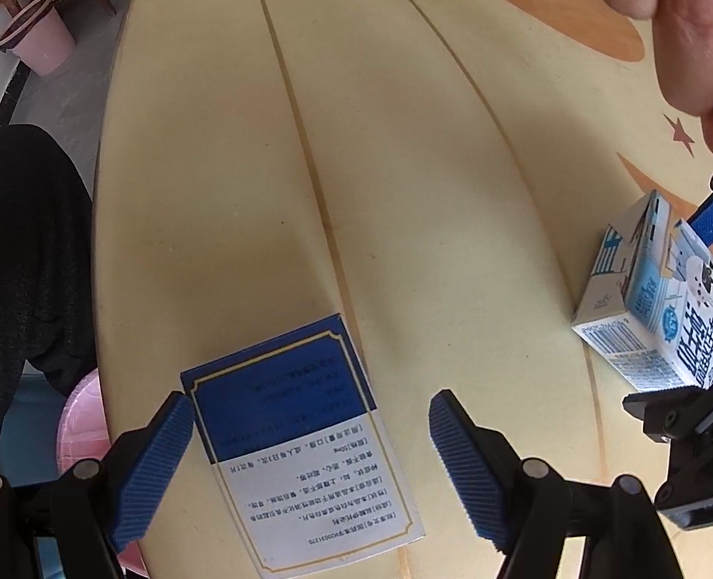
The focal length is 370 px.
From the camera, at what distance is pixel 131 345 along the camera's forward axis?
13.7cm

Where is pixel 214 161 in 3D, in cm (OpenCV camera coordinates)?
(-6.7, -6.2, 15.9)

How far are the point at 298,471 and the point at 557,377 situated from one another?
111mm

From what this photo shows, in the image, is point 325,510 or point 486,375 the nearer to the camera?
point 325,510

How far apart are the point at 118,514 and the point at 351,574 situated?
0.104 m

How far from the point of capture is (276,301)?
143 mm

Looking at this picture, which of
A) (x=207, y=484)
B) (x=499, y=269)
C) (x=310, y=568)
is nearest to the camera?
(x=310, y=568)

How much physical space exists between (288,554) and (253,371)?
6.6 centimetres

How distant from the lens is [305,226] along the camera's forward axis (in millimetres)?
151

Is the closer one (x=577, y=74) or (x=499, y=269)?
(x=499, y=269)

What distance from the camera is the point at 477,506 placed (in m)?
0.077

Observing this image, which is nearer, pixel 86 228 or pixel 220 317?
pixel 220 317

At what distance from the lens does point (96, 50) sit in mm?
835

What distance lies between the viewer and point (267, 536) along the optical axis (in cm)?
9.8

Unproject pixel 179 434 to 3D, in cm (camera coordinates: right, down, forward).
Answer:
(-5.2, 4.4, 9.5)

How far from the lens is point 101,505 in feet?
0.179

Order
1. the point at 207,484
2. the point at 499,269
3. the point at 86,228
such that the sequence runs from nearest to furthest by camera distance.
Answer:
the point at 207,484 → the point at 499,269 → the point at 86,228

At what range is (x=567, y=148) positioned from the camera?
0.166 metres

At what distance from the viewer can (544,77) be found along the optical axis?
18.0 centimetres

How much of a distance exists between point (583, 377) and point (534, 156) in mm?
109

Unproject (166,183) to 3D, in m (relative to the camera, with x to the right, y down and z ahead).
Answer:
(-0.092, -0.053, 0.156)
